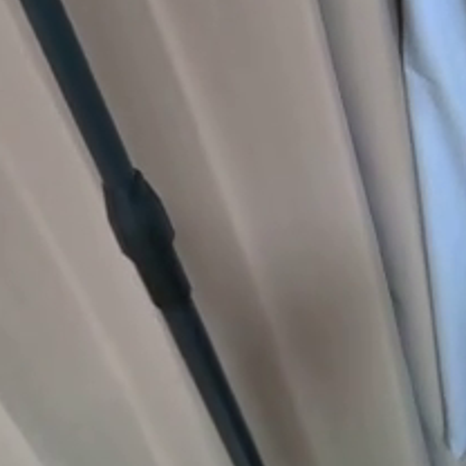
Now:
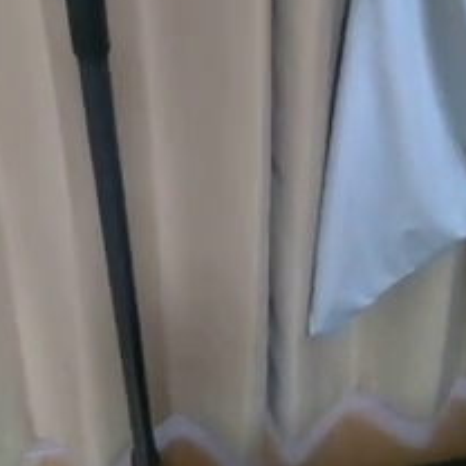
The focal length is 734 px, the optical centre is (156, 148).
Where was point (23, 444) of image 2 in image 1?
out of view
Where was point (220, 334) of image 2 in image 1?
[367, 464]
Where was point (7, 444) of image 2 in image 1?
out of view
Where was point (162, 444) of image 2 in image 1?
out of view
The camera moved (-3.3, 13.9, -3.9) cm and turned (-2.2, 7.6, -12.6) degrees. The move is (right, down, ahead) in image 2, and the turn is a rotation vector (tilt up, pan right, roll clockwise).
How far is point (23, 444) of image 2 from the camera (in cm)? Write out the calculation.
In image 1: out of view, so can't triangulate
Depth by eye ≈ 107.0 cm
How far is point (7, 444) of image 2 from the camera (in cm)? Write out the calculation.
In image 1: out of view, so can't triangulate
Depth by eye ≈ 104.5 cm
